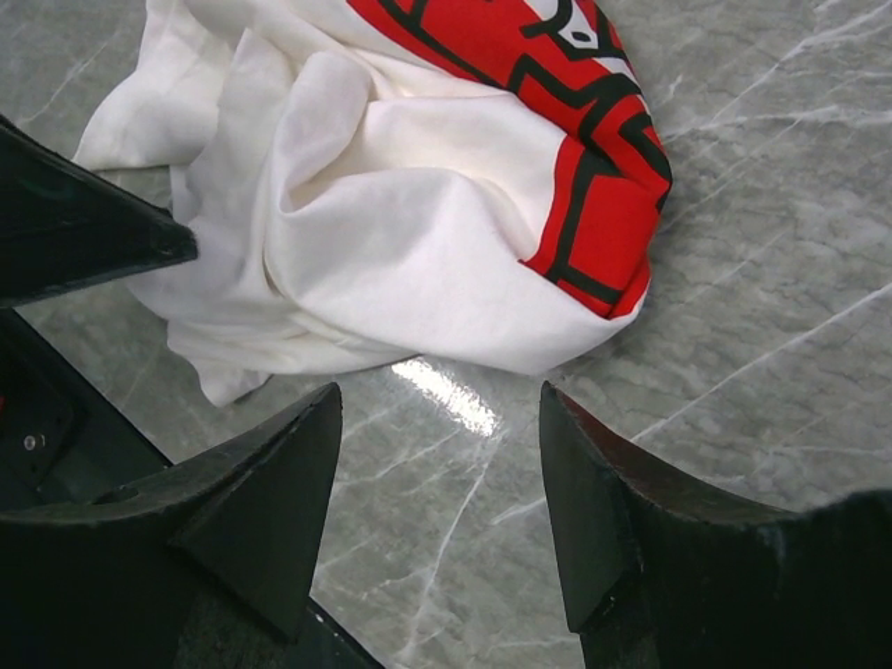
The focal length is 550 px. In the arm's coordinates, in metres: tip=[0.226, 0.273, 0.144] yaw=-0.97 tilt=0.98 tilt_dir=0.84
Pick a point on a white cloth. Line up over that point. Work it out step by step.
White cloth: at (364, 194)
Spot straight below the gripper: (539, 385)
Offset right in the image ~ -0.067 m
Offset up in the image ~ 0.087 m
Image right, in the arm's axes = (cos(yaw), sin(yaw)) = (cos(-0.97), sin(-0.97)) = (0.565, -0.825)
Image up, in the arm's axes = (-sin(yaw), cos(yaw)) = (0.825, 0.565)
Move = offset right * image right + offset up * image up = -0.067 * (0.565, -0.825) + 0.087 * (0.825, 0.565) = (0.034, 0.104) m
Goal = tip + move = (0.226, 0.273) + (0.034, 0.104) = (0.260, 0.377) m
Length of the move = sqrt(0.034**2 + 0.104**2) = 0.109 m
Lined up already (within 0.02 m)? 0.109 >= 0.02, so no
